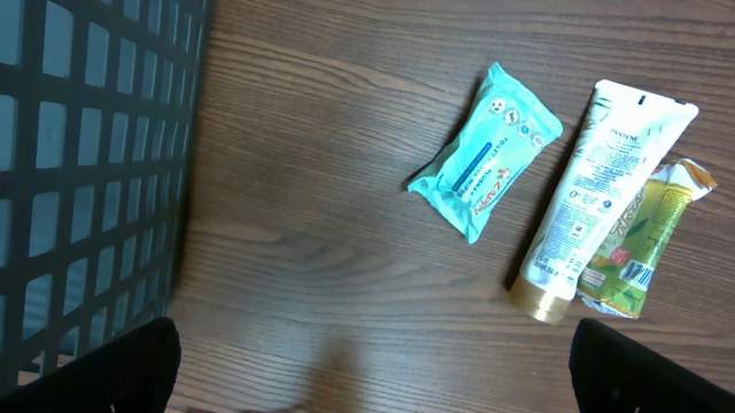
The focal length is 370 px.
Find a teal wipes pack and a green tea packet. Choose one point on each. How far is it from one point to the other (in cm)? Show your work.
Teal wipes pack: pixel (511, 127), depth ≈ 30.4 cm
Green tea packet: pixel (616, 277), depth ≈ 30.3 cm
Offset across the image ≈ 14.9 cm
Depth offset = 30.4 - 30.3 = 0.1 cm
Straight-line distance = √(offset across the image² + depth offset²) = √(14.9² + 0.1²) = 14.9 cm
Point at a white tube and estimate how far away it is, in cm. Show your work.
Position in the image: (636, 121)
Opposite edges: (513, 301), (650, 93)
Apparent size = √((650 - 513)² + (301 - 93)²) = 249 px
Real size ≈ 21.0 cm
Depth = focal length · real size / apparent size = 370 · 21.0 / 249 = 31.2 cm
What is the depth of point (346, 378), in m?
0.371
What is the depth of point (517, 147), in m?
0.306
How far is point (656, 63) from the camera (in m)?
0.326
